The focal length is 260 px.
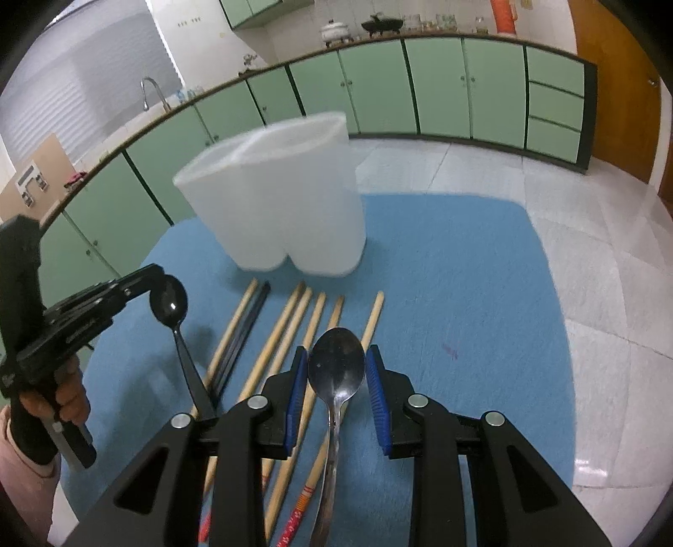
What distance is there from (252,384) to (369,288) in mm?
120

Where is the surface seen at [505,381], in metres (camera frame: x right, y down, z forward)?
(0.110, 0.062, 0.134)

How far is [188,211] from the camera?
4.137ft

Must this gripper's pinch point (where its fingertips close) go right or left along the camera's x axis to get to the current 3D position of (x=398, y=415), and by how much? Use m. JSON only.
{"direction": "right", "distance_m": 0.018}

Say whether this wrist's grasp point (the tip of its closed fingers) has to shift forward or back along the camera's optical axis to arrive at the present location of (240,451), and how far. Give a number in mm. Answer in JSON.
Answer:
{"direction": "back", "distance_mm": 77}

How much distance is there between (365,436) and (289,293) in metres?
0.137

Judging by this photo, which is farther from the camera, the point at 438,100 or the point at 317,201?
the point at 438,100

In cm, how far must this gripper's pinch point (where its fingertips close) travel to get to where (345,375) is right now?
1.9

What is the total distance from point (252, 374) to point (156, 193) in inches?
53.99

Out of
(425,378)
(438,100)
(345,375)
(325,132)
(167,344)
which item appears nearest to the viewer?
(345,375)

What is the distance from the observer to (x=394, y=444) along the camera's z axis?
62 mm

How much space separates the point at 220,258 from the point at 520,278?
322 millimetres

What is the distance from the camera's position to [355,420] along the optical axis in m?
0.148

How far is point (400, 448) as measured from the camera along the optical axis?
0.203 ft

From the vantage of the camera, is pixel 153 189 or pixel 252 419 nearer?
pixel 252 419

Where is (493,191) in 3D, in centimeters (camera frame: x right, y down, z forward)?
(73.8, -44.6, 99.5)

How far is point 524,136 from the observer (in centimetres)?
103.8

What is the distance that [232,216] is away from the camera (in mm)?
196

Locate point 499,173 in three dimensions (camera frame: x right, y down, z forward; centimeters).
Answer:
(86.4, -59.6, 107.4)

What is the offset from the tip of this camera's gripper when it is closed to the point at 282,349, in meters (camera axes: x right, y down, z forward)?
(-0.042, 0.012, 0.060)

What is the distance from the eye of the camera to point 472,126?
120.7cm

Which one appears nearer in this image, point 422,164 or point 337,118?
point 337,118

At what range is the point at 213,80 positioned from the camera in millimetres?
1404

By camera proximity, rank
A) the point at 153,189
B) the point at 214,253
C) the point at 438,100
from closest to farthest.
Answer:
1. the point at 214,253
2. the point at 153,189
3. the point at 438,100

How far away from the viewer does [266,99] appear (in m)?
1.412

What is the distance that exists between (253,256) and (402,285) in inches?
5.54

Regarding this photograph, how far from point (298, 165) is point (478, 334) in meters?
0.162
